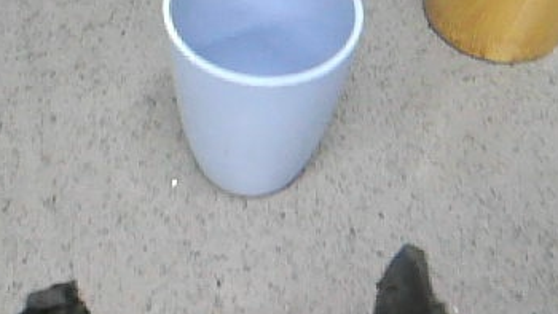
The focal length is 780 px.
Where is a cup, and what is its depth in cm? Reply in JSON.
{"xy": [263, 16], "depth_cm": 35.1}
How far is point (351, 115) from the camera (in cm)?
40.9
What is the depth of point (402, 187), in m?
0.386
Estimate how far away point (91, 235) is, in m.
0.364
